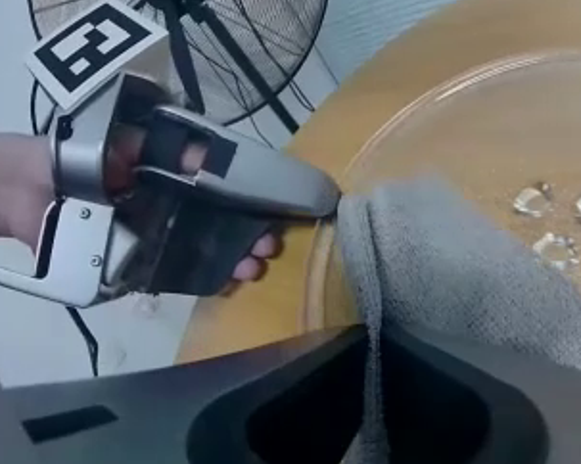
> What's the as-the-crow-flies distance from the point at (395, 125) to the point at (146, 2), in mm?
Approximately 713 mm.
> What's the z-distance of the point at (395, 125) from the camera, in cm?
Approximately 16.9 cm.
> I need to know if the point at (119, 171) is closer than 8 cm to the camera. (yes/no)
No.
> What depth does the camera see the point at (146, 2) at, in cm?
Approximately 54.4 cm.
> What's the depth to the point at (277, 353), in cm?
Approximately 9.2 cm.
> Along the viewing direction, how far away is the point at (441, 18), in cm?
Approximately 27.2 cm.
